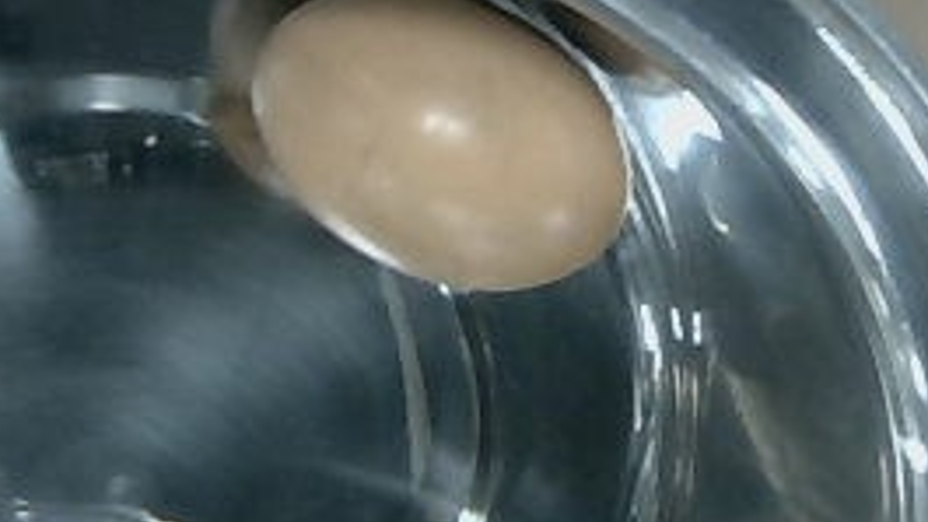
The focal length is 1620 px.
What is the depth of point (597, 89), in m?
0.256
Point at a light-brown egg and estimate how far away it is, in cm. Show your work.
Pixel: (421, 124)
Edges: (381, 256), (502, 14)
Apparent span = sqrt((502 - 381)**2 + (256 - 14)**2) = 271 px
Actual span ~ 4.5 cm
Distance = focal length * actual span / apparent span = 1620 * 4.5 / 271 = 26.9 cm
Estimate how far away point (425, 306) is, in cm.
29.4
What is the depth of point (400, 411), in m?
0.298
